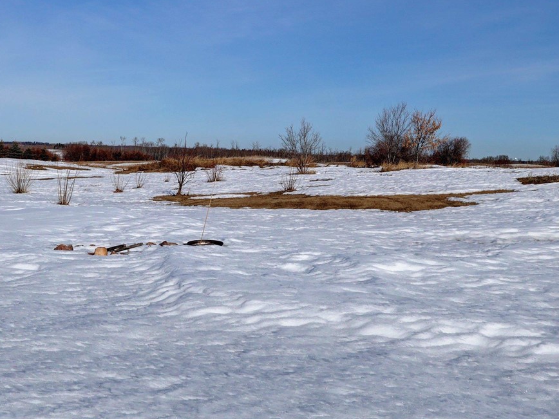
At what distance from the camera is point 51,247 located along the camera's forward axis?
22.5ft

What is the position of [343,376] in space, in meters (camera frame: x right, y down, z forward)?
(0.34, 0.88, 3.06)

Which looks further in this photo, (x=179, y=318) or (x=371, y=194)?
(x=371, y=194)

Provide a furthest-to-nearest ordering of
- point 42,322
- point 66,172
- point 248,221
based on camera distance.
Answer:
point 66,172 > point 248,221 > point 42,322

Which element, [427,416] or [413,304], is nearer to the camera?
[427,416]

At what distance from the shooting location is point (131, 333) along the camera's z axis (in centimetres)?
373

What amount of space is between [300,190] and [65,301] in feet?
42.1

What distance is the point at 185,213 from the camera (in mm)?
10900

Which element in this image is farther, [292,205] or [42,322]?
[292,205]

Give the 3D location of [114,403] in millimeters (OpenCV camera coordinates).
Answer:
(-744, 864, 2587)

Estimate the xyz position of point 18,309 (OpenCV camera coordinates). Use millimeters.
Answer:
(-1972, 747, 4237)

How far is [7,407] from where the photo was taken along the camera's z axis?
8.22ft

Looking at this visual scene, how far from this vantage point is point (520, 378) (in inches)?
123

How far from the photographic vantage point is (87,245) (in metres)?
7.00

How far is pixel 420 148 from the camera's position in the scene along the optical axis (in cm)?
3081

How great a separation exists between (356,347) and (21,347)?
2.04m

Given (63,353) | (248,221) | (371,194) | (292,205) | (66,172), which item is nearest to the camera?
(63,353)

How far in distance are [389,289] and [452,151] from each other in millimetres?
34061

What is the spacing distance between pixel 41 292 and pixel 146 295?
90 centimetres

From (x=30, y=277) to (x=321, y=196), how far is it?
1010 cm

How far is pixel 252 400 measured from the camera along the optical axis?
2.69 metres

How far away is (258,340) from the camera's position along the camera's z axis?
12.0 ft

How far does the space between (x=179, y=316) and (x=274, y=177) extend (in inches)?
677
